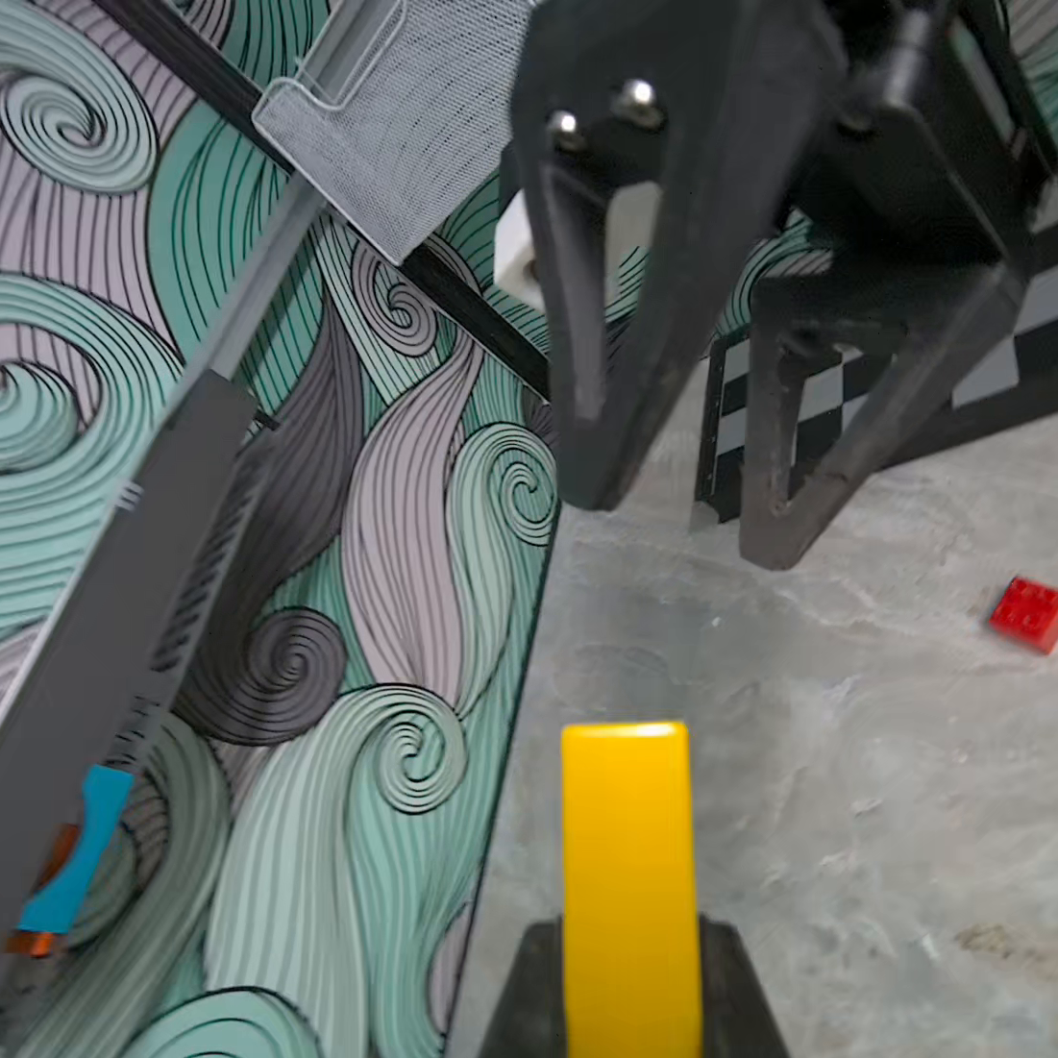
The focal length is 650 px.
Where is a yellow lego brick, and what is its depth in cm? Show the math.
Location: (627, 810)
Opposite edges: (561, 931), (698, 927)
Apparent size = sqrt((698 - 561)^2 + (931 - 927)^2) = 137 px
Real size: about 1.7 cm
Distance from the camera = focal length * real size / apparent size = 650 * 1.7 / 137 = 8.1 cm
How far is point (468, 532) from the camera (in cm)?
76.4
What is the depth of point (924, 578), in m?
0.45
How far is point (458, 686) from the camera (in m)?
0.71
